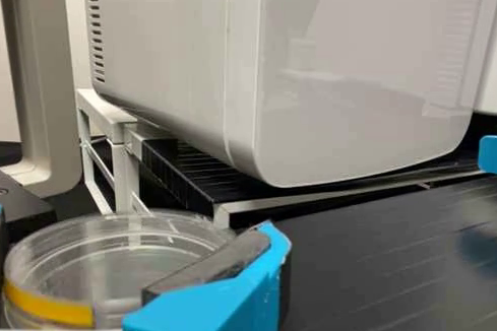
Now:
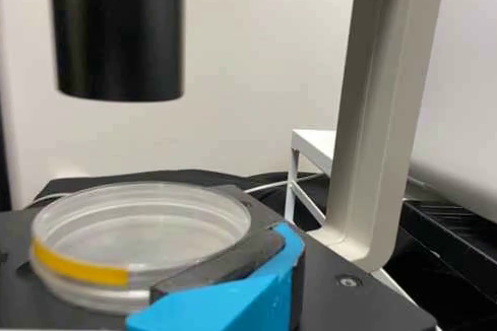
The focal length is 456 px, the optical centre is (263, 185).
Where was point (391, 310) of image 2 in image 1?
[19, 205]
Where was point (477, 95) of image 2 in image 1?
[157, 40]
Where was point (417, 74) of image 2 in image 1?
[54, 17]
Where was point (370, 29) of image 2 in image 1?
out of view
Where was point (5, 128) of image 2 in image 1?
out of view
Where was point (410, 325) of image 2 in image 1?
[26, 213]
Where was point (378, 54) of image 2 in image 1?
[18, 0]
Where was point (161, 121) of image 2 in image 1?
out of view
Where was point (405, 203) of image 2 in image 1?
[143, 143]
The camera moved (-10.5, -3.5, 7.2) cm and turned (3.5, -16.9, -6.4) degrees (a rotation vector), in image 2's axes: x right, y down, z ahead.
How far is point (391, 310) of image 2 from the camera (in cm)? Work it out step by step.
In image 1: (19, 205)
Lens distortion: small
Corrected for the turn = (19, 205) rotated by (-3.5, 16.9, 6.4) degrees = (170, 212)
Parallax in x = 170 - 391 = -221 px
Pixels from centre = 170 - 263 = -93 px
Depth = (focal length · move right - pixels from centre · move ahead) / parallax = (456 · (-10.5) - (-93) · 7.2) / (-221) = (-4788 - (-669.6)) / (-221) = -4118.4 / (-221) = 18.6 cm
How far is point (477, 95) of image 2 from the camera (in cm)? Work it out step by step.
In image 1: (157, 40)
Lens distortion: small
Corrected for the turn = (157, 40) rotated by (-3.5, 16.9, 6.4) degrees = (308, 70)
Parallax in x = 308 - 477 = -169 px
Pixels from centre = 308 - 263 = 45 px
Depth = (focal length · move right - pixels from centre · move ahead) / parallax = (456 · (-10.5) - 45 · 7.2) / (-169) = (-4788 - 324) / (-169) = -5112 / (-169) = 30.2 cm
